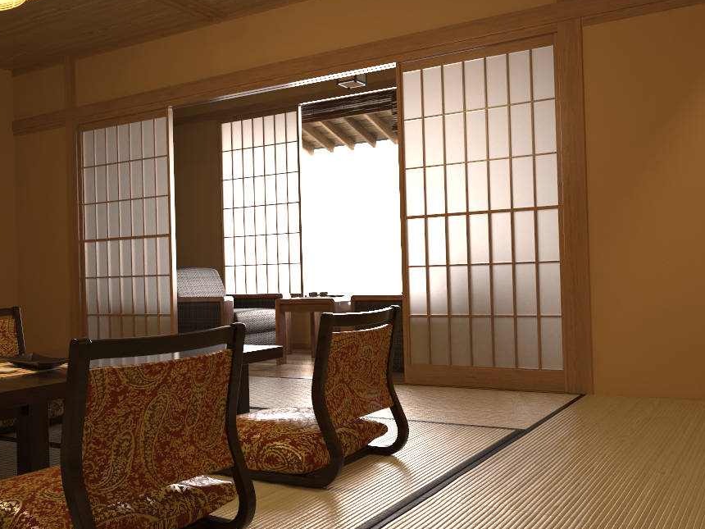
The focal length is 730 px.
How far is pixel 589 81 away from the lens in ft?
12.5

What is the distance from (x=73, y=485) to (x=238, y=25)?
4111 mm

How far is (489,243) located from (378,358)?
5.82 feet

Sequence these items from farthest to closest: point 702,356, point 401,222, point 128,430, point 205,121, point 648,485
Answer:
point 205,121
point 401,222
point 702,356
point 648,485
point 128,430

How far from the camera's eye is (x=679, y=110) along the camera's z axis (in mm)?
3569

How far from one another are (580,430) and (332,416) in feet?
3.95

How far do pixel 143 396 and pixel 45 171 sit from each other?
5.06 meters

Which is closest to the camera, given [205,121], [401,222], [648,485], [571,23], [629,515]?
[629,515]

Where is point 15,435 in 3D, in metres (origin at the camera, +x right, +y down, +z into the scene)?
(-1.48, 0.75, 3.23)

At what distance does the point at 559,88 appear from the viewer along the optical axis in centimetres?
387

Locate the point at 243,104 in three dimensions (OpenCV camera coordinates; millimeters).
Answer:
(-1071, -1566, 7151)

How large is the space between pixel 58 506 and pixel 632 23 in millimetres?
3412

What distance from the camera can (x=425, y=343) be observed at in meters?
6.65

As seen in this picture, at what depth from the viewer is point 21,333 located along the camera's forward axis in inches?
154

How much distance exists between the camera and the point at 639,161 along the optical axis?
3.67 metres

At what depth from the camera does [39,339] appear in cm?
614

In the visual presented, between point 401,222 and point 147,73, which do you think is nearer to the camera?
point 401,222

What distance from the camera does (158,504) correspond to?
1.77m

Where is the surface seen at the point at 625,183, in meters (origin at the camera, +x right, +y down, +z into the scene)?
(1.40, -0.42, 3.70)

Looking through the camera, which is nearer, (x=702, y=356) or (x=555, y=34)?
(x=702, y=356)

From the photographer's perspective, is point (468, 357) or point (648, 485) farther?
point (468, 357)

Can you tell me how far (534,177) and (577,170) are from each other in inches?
9.8

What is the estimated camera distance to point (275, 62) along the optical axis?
4836 millimetres
